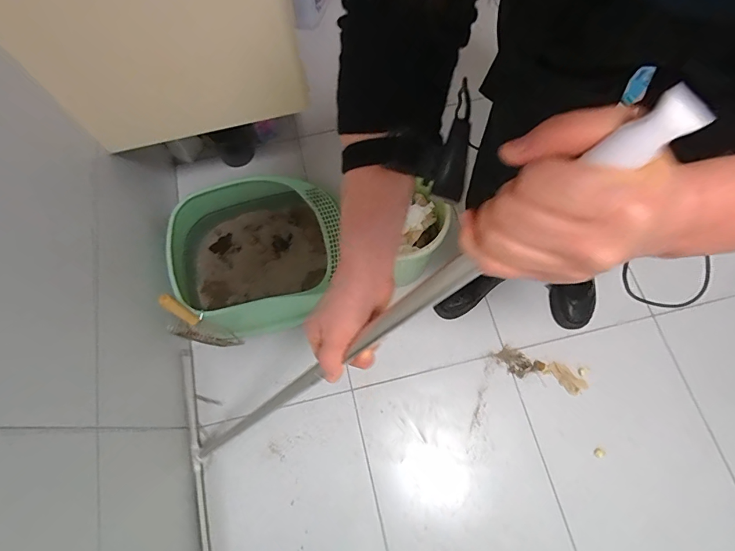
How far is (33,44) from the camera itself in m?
0.634

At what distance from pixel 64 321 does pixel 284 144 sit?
82.0 centimetres

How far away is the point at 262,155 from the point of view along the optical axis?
4.243ft

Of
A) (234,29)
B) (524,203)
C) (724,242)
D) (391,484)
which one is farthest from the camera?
(391,484)

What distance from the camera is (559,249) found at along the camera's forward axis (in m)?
0.200

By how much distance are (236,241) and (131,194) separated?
289mm

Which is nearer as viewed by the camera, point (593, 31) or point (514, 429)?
point (593, 31)

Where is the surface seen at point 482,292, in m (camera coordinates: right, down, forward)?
(0.293, 0.042, 1.043)

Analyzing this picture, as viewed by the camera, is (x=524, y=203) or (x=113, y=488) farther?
(x=113, y=488)

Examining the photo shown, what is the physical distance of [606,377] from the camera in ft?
3.352

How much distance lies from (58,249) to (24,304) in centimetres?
10.6

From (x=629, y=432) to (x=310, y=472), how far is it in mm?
774

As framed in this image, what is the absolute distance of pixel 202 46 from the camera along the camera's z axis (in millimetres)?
767

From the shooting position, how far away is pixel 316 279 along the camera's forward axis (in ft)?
3.712

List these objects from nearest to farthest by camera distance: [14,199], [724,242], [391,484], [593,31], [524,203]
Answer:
[524,203] → [724,242] → [593,31] → [14,199] → [391,484]

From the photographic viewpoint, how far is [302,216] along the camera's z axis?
3.834ft

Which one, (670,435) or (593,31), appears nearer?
(593,31)

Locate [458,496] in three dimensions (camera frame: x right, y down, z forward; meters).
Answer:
(0.212, 0.512, 0.946)

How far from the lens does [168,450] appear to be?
868 millimetres

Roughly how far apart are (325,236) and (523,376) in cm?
61.0

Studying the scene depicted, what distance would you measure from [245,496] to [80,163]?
777 mm

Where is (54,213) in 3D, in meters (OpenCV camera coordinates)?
(-0.529, -0.105, 0.691)

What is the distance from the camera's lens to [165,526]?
83.2 cm
